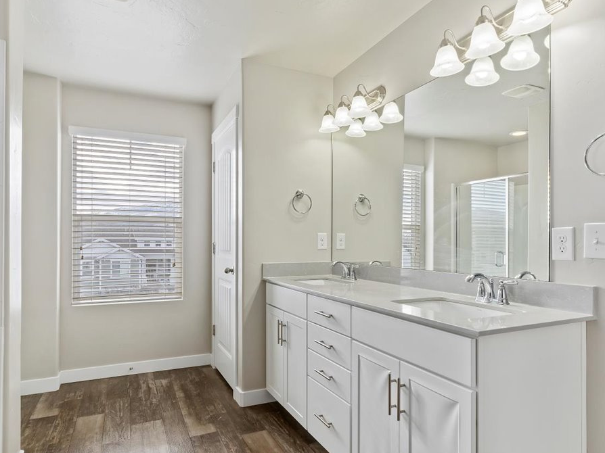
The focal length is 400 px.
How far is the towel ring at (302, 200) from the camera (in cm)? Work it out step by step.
Edges: (300, 189), (300, 215)
Physical span ≈ 18.3 cm
Span in the image = 215 - 189 = 26 px
Distance from the camera = focal length × physical span / span in the image = 400 × 18.3 / 26 = 281.5 cm
